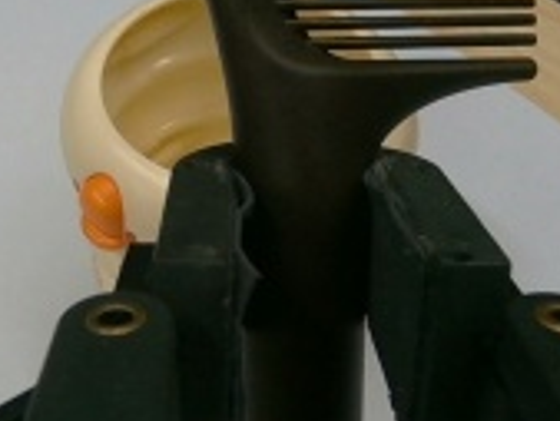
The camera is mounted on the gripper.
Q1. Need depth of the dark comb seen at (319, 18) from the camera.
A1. That's 0.095 m.

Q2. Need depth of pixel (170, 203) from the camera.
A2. That's 0.089 m.

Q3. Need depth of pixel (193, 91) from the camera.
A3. That's 0.251 m.

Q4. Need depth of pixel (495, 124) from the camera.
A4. That's 0.326 m.

